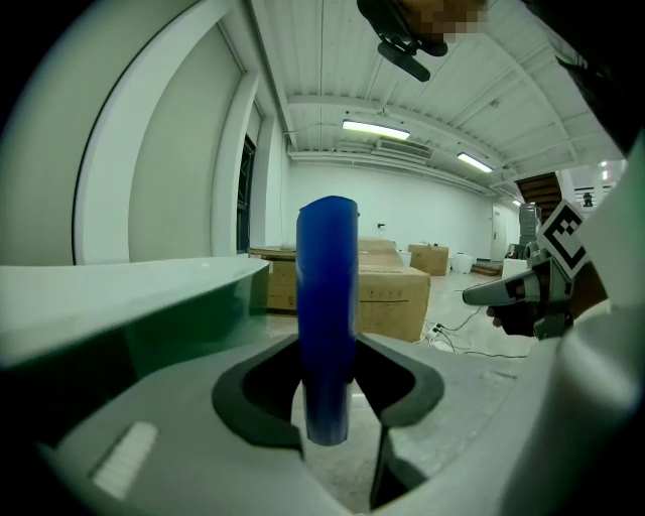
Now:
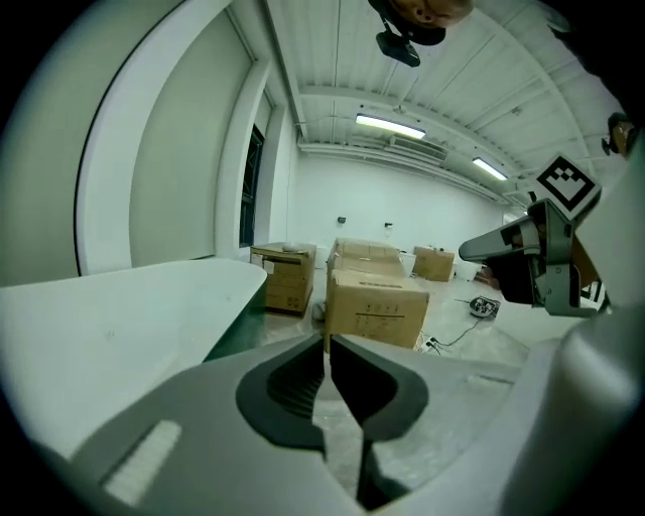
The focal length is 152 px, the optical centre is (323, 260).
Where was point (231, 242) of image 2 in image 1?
[228, 245]
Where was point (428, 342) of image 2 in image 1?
[435, 328]
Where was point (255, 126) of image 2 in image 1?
[247, 135]
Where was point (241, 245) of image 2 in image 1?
[238, 251]
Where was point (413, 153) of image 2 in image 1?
[399, 154]
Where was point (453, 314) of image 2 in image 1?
[454, 303]
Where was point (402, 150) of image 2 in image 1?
[389, 152]
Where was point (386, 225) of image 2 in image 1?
[379, 225]
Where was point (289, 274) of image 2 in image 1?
[288, 272]
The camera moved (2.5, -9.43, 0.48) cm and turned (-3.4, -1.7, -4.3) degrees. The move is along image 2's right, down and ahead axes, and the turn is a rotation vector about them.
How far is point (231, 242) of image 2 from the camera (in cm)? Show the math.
Match in image 1: (228, 245)
Lens distortion: too large to triangulate
Depth: about 112.4 cm
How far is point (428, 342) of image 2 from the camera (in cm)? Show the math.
Match in image 1: (435, 328)
Lens distortion: too large to triangulate
Depth: about 84.4 cm
